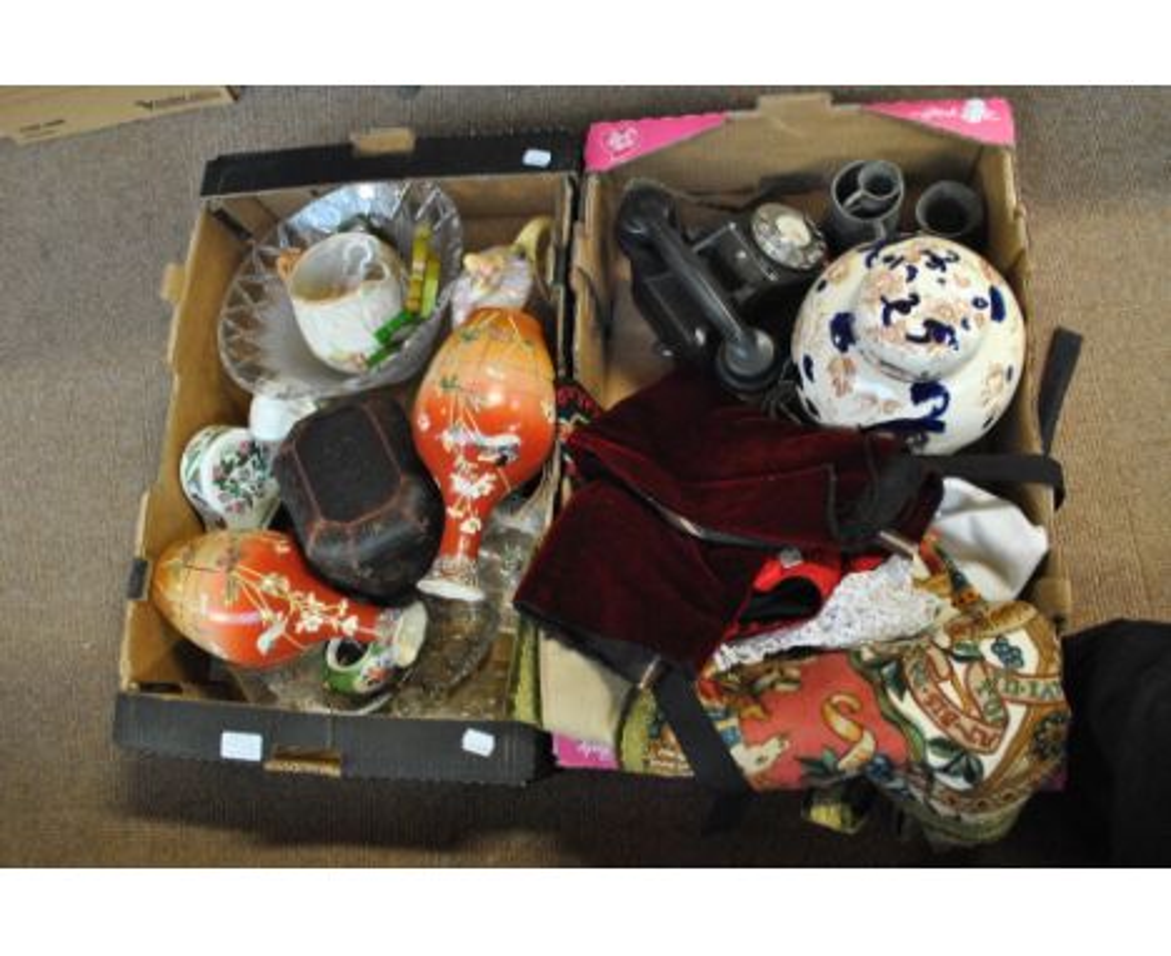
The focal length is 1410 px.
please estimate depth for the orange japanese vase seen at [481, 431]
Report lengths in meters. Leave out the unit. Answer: 1.294
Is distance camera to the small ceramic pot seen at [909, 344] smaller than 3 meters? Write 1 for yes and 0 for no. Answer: 1
